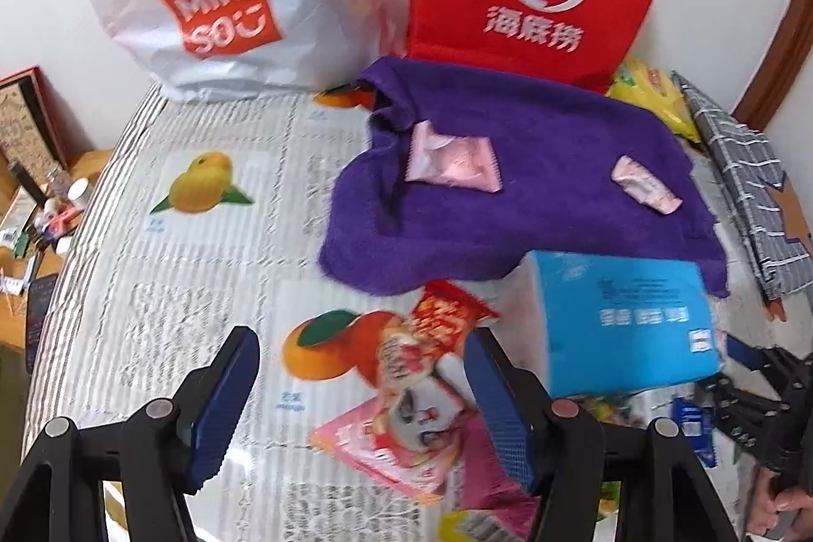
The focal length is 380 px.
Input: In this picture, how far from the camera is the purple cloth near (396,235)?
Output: I'd say 23.4cm.
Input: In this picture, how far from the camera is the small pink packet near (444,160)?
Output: I'd say 27.5cm.
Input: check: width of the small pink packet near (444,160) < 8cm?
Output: yes
